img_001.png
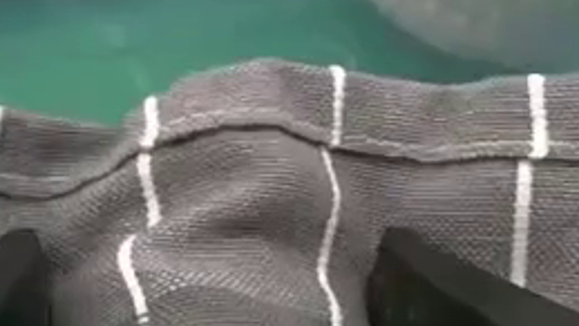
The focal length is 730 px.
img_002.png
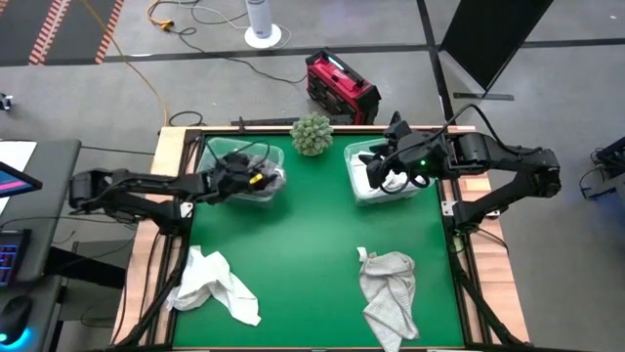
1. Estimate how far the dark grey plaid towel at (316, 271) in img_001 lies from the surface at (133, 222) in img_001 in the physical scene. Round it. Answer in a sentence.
Between the surface at (133, 222) in img_001 and the dark grey plaid towel at (316, 271) in img_001, the distance is 1in.
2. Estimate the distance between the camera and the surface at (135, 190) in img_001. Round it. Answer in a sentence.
The range from the camera to the surface at (135, 190) in img_001 is 4in.
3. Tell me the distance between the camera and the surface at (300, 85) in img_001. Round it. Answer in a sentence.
The depth at the surface at (300, 85) in img_001 is 5in.
